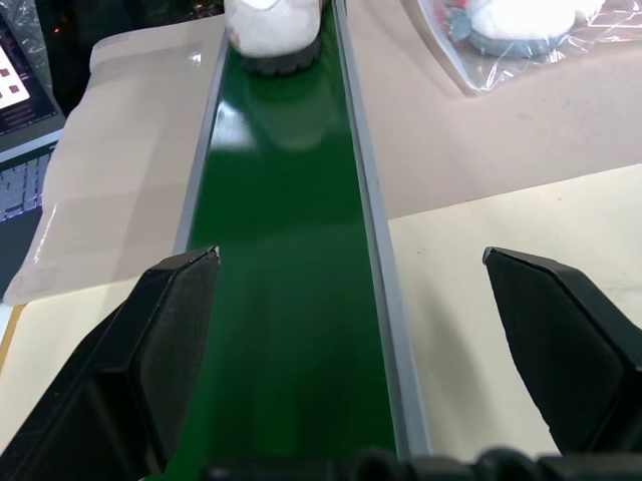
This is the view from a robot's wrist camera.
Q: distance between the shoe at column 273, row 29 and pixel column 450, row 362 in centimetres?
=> 22cm
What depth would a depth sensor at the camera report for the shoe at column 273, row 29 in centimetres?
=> 24cm
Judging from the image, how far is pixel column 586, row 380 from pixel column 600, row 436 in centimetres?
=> 1cm
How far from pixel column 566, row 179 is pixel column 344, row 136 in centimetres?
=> 15cm
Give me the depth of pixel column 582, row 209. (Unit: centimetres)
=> 23cm
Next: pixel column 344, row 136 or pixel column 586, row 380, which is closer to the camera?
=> pixel column 586, row 380
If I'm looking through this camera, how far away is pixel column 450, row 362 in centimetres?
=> 18cm
